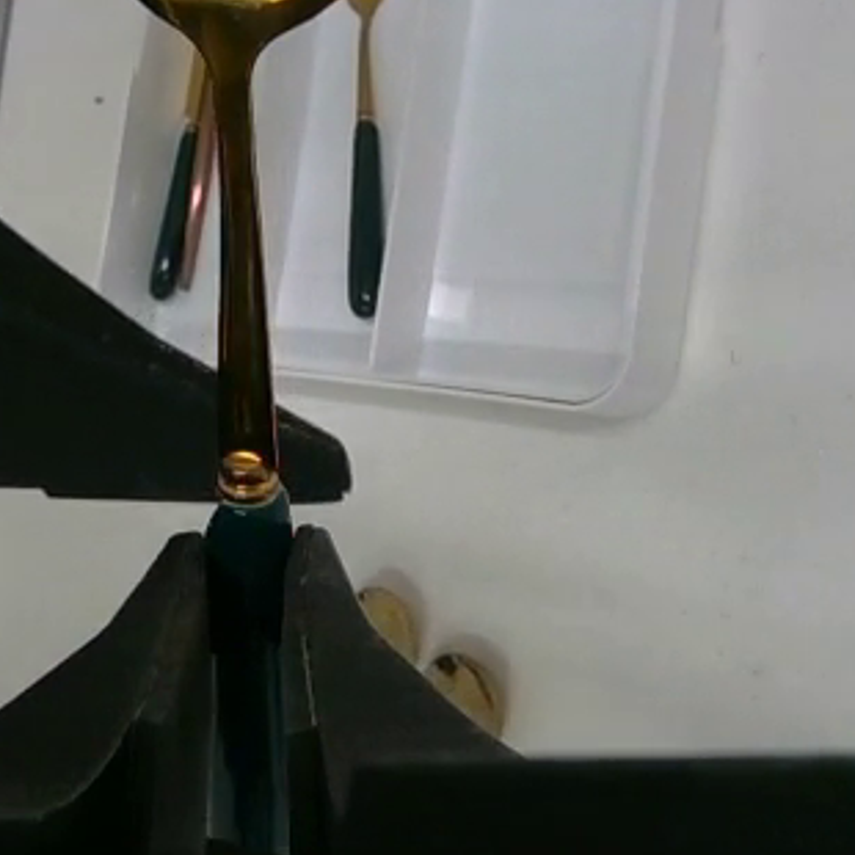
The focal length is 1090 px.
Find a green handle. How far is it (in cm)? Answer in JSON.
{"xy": [365, 150], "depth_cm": 45.6}
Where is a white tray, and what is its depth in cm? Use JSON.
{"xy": [550, 17], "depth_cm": 41.4}
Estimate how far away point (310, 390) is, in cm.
47.8
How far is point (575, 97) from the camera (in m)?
0.40
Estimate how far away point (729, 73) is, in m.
0.37
